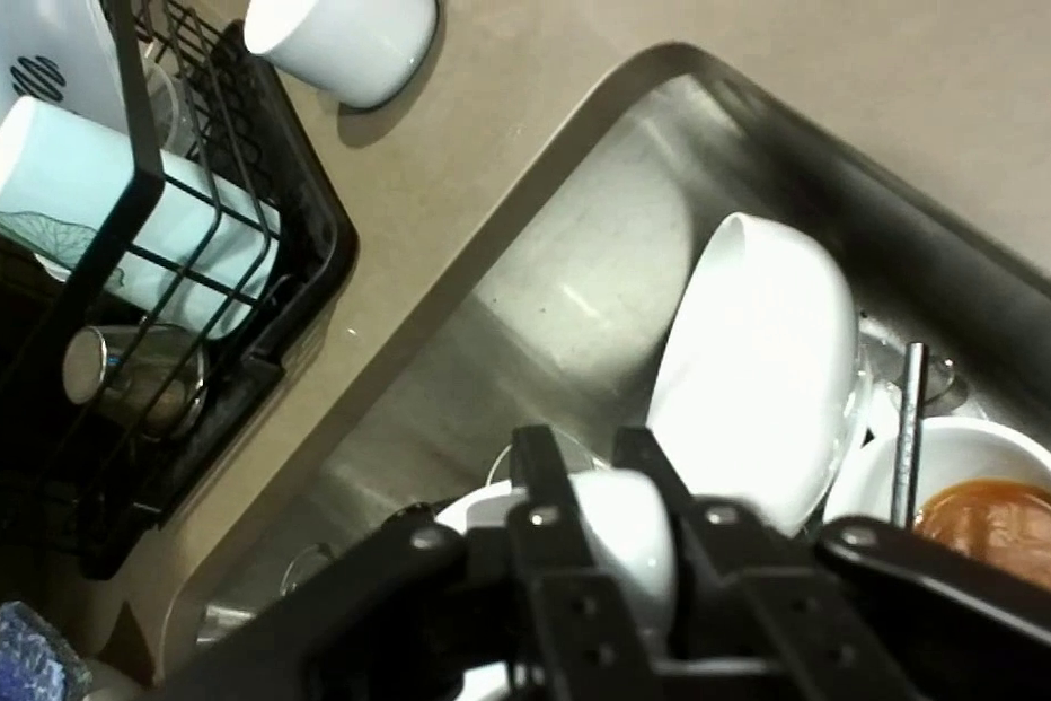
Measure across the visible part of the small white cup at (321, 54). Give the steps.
Actual size ≈ 8.9 cm
Edges: (255, 54), (424, 54)
Apparent size = 424 - 255 = 169 px
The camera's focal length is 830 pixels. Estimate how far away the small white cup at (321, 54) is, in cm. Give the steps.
Distance = focal length × actual size / apparent size = 830 × 8.9 / 169 = 43.7 cm
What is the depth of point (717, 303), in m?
0.38
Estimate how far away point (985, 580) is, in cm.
11.1
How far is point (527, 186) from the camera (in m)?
0.35
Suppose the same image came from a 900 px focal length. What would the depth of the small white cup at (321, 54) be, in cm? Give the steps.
Distance = focal length × actual size / apparent size = 900 × 8.9 / 169 = 47.4 cm
